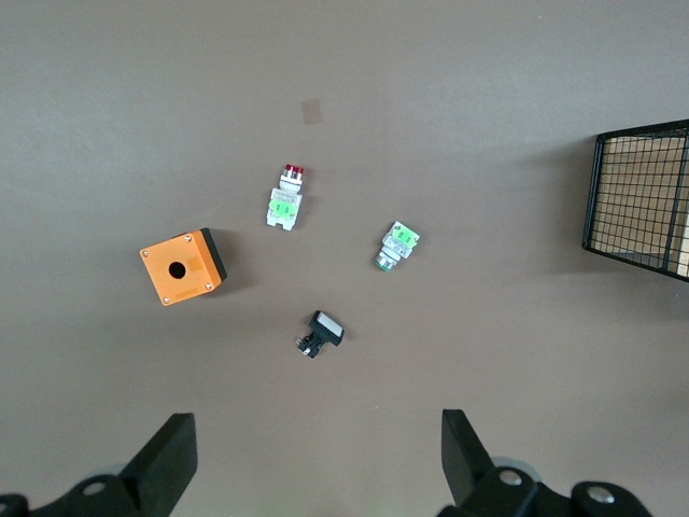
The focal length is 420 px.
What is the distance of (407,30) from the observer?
520 millimetres

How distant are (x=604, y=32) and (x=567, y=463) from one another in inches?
24.51

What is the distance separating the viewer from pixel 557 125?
547mm

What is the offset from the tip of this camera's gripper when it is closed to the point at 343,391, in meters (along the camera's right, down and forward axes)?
(0.004, 0.130, 0.460)

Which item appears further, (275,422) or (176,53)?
(275,422)

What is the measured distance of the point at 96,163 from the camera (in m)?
0.552

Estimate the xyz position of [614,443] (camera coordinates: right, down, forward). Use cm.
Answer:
(41.7, 28.2, 64.7)

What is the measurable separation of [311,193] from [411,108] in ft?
0.562

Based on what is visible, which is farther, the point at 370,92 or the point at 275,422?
the point at 275,422

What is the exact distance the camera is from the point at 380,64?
0.529 metres

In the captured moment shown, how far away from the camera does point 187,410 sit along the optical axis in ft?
2.064

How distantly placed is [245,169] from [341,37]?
20.7 centimetres

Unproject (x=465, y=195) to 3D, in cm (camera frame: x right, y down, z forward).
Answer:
(15.9, -9.2, 56.5)

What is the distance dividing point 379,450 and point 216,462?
25.5 centimetres

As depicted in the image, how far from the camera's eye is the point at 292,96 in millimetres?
536

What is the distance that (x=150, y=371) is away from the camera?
0.615m

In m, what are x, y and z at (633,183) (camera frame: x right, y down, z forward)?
(0.356, -0.099, 0.516)

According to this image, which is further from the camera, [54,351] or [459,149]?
[54,351]

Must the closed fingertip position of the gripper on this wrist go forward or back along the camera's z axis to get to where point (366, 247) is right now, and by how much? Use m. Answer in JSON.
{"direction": "forward", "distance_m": 0.415}

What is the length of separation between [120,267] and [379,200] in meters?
0.374

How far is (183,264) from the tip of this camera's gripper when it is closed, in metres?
0.409

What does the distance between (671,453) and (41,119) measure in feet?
3.400

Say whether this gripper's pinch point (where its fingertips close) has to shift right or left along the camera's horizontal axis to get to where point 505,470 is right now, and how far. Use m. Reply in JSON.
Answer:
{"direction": "right", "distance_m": 0.052}

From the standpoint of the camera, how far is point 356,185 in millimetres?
561

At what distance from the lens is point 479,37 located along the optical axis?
0.523 metres
